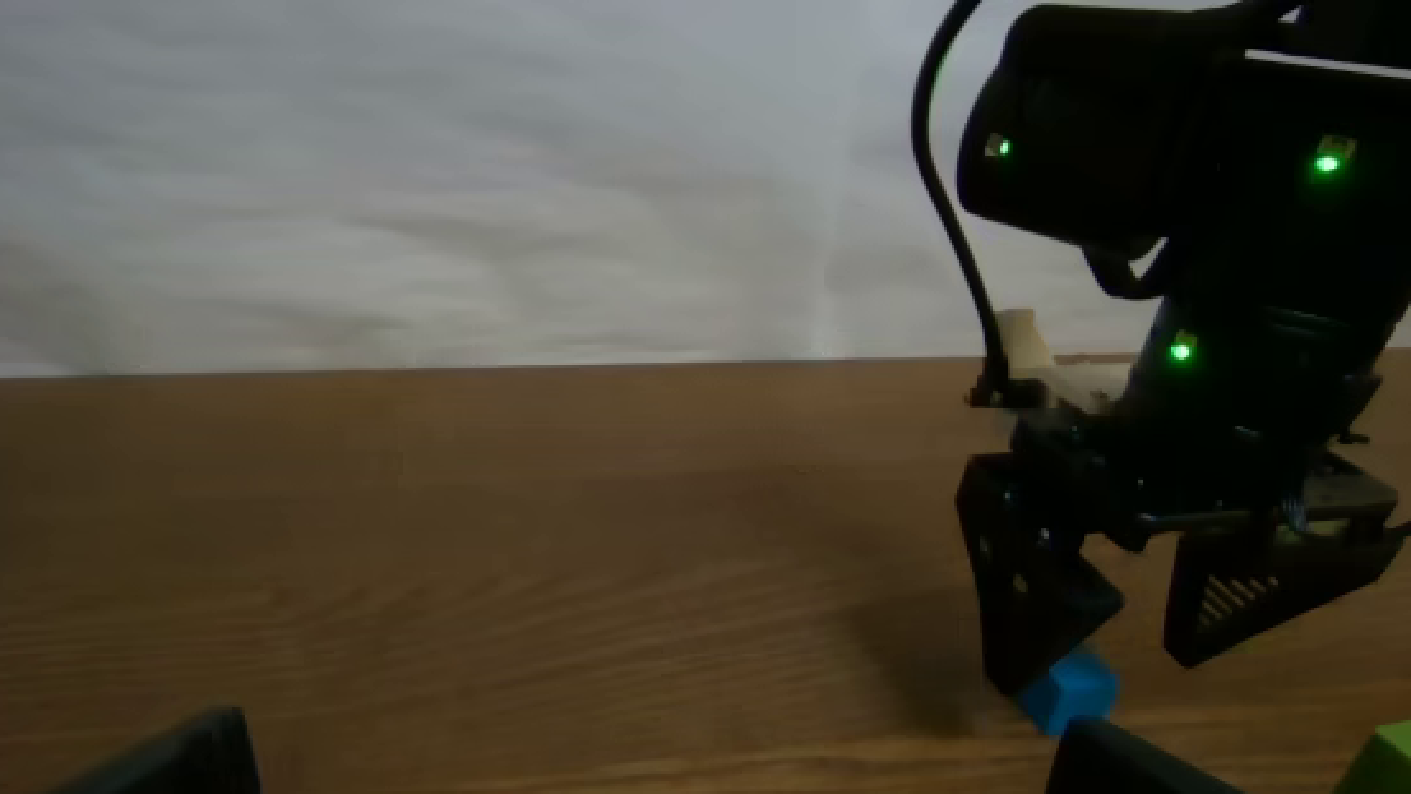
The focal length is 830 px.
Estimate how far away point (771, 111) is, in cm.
57.4
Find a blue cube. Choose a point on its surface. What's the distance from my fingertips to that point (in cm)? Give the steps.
Where the fingertips would meet: at (644, 767), depth ≈ 9.6 cm
Blue cube: at (1070, 690), depth ≈ 33.1 cm
Ahead = object depth - fingertip depth = 33.1 - 9.6 = 23.5 cm
Right of the fingertips ≈ 17.2 cm
Down from the fingertips ≈ 5.6 cm
Distance = √(ahead² + right² + down²) = √(23.5² + 17.2² + 5.6²) = 29.7 cm
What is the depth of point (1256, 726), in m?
0.347
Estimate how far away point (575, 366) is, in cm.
64.8
